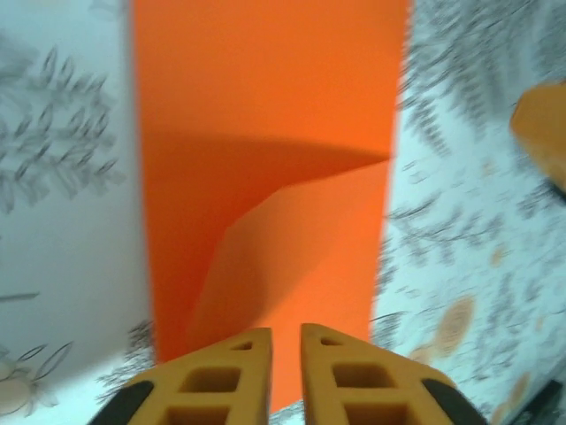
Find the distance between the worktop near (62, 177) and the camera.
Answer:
78 millimetres
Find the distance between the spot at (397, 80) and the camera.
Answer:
130 millimetres
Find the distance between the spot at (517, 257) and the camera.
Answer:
238 millimetres
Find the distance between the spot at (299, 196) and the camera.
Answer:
117 millimetres
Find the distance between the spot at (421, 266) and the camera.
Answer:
171 millimetres
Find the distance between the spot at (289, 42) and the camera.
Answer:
102 millimetres
